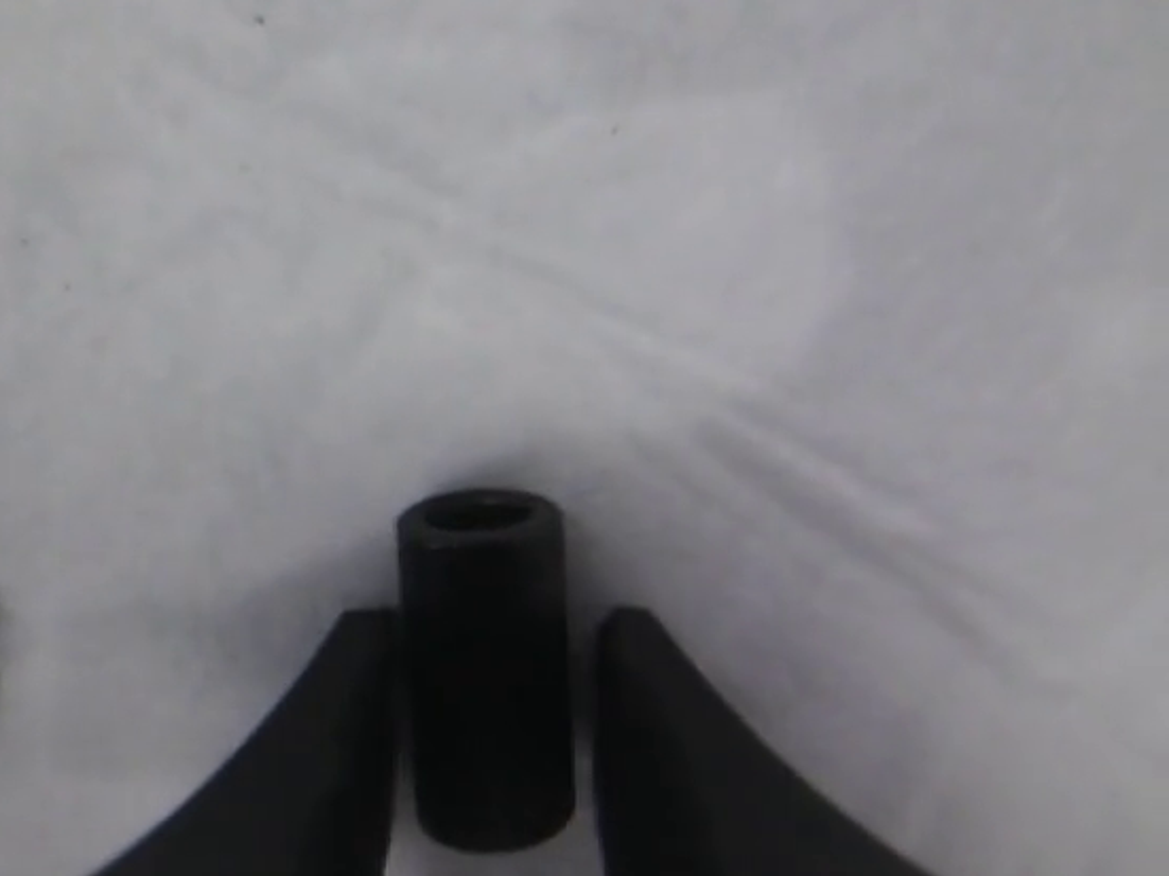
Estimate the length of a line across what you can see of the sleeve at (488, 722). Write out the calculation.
True size ≈ 3.6 cm
Endpoints: (481, 488), (493, 851)
Apparent size = √((493 − 481)² + (851 − 488)²) = 363 px
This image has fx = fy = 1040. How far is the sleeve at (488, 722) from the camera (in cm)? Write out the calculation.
Depth = focal length × true size ÷ apparent size = 1040 × 3.6 ÷ 363 = 10.3 cm
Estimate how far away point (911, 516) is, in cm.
11.8
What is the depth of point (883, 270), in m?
0.11
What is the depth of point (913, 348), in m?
0.11
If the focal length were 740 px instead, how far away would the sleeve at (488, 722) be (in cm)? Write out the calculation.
Depth = focal length × true size ÷ apparent size = 740 × 3.6 ÷ 363 = 7.3 cm
